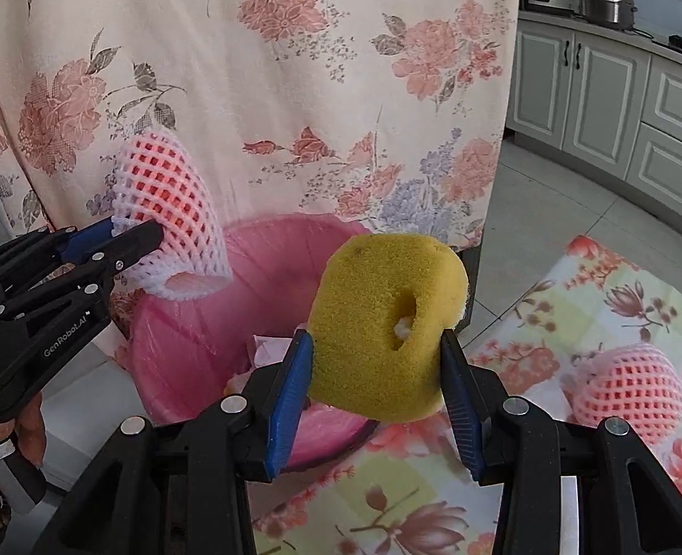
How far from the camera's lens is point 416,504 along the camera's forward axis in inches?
8.37

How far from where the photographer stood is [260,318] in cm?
43.3

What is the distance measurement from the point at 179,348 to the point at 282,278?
0.147 metres

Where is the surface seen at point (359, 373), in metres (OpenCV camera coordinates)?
(0.006, 0.032, 0.113)

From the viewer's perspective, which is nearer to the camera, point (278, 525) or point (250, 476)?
point (250, 476)

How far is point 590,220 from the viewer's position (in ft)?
3.904

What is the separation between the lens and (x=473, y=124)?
0.475 m

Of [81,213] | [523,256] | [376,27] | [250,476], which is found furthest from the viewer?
[523,256]

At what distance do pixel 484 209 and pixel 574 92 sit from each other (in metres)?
1.216

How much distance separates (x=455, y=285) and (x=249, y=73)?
293 millimetres

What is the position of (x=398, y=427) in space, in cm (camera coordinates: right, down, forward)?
(4.4, 12.2, 26.1)

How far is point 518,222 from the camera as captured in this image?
127.4 centimetres

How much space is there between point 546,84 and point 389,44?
147.8 centimetres

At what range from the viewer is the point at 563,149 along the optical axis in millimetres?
1405

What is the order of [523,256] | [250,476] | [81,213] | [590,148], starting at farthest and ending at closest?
[590,148], [523,256], [81,213], [250,476]

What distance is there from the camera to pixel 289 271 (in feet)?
1.321

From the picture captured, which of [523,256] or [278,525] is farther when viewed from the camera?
[523,256]

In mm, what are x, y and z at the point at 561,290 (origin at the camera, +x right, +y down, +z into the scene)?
(229, 17, 309)

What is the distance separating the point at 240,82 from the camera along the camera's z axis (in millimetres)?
289

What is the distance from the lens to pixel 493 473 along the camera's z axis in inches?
2.40

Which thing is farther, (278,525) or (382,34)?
(382,34)

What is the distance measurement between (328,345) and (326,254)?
0.245 meters

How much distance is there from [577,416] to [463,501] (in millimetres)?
107
